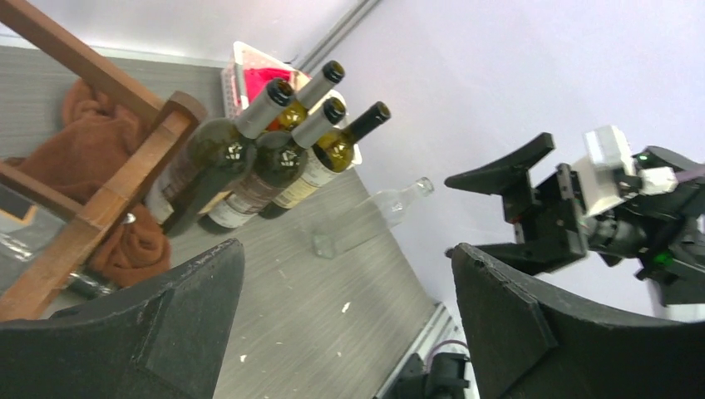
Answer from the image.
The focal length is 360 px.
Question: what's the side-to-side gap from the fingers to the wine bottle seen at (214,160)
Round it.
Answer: 15 centimetres to the left

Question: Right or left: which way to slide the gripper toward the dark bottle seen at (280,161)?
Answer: left

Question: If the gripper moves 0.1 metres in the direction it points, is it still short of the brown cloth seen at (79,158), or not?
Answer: yep

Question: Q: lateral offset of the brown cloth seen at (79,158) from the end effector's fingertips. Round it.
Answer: 33 centimetres to the left

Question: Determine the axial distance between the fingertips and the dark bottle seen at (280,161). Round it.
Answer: 24 centimetres

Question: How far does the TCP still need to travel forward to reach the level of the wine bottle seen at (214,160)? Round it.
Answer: 20 centimetres

